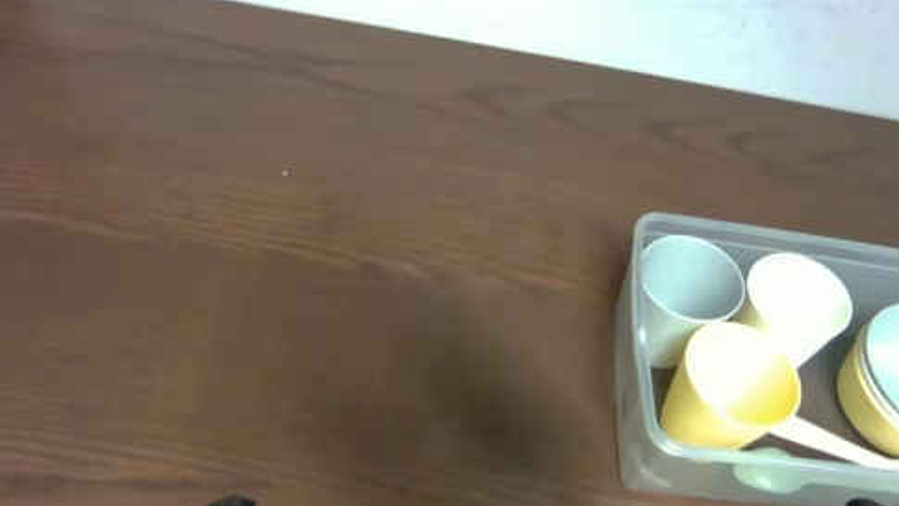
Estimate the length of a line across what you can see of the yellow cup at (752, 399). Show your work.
True size: about 7.6 cm
Opposite edges: (679, 369), (792, 416)
Size in the image = sqrt((792 - 679)^2 + (416 - 369)^2) = 122 px
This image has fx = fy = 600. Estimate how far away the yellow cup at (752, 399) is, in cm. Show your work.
Depth = focal length * true size / size in the image = 600 * 7.6 / 122 = 37.4 cm
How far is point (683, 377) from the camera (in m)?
0.378
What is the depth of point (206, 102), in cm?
56.5
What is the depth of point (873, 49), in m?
0.661
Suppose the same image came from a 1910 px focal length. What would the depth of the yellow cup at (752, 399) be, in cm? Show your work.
Depth = focal length * true size / size in the image = 1910 * 7.6 / 122 = 119.0 cm
